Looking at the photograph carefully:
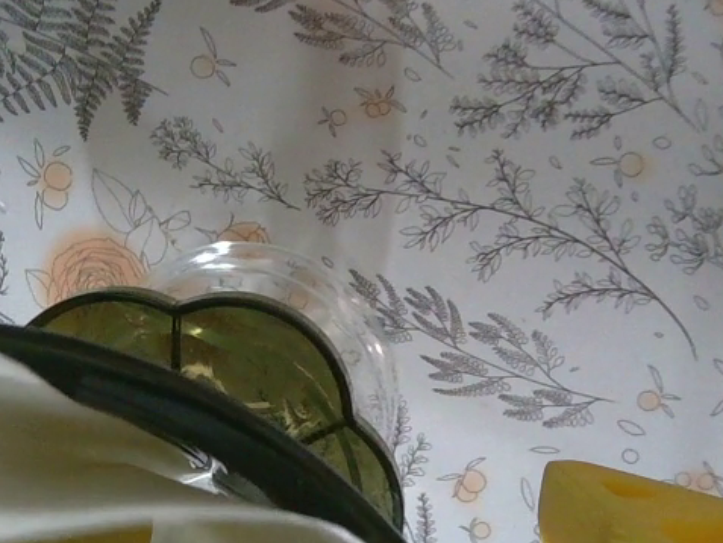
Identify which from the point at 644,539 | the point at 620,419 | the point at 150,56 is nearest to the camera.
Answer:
the point at 644,539

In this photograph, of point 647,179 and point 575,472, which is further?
point 647,179

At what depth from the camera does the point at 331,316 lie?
0.222m

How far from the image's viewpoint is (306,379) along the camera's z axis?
0.396 ft

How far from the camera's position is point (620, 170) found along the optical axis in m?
0.220

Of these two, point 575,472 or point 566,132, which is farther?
point 566,132

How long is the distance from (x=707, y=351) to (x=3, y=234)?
10.57 inches

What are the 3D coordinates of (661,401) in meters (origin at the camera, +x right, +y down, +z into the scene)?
(0.114, 0.049, 0.230)

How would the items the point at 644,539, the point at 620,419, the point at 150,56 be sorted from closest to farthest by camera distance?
1. the point at 644,539
2. the point at 150,56
3. the point at 620,419

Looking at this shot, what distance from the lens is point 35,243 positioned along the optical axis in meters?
0.215

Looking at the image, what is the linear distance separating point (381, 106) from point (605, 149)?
0.084 metres

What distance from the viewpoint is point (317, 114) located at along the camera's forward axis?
8.42 inches

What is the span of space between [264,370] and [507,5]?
0.164 meters

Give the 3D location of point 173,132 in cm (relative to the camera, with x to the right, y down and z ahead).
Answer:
(-6.9, -5.1, 21.3)

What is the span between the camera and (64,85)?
20.9cm

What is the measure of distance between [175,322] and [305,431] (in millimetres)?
35

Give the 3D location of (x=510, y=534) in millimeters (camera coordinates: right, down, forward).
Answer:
(58, 103, 233)

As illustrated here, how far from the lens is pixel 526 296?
0.733 feet

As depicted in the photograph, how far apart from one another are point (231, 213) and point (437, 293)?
82mm

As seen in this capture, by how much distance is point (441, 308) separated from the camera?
0.223 metres

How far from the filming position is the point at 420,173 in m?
0.217

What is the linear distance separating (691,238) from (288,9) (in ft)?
0.559
